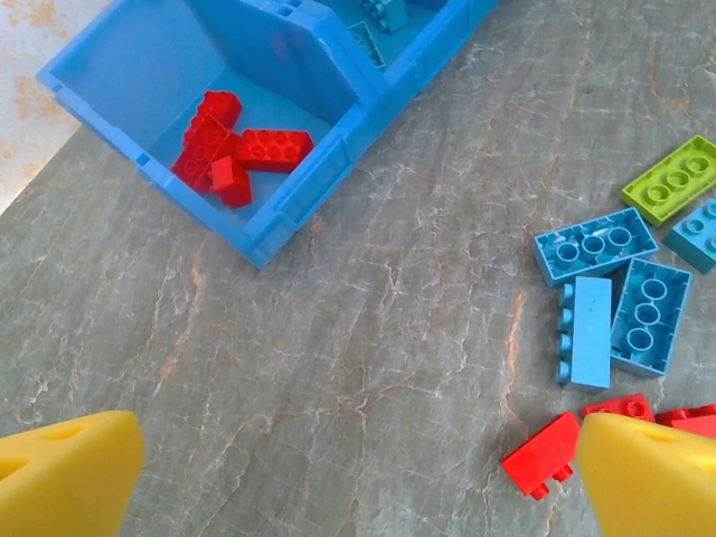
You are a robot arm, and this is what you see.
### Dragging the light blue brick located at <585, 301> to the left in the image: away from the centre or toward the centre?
toward the centre

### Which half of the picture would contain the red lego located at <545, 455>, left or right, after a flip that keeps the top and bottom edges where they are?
left

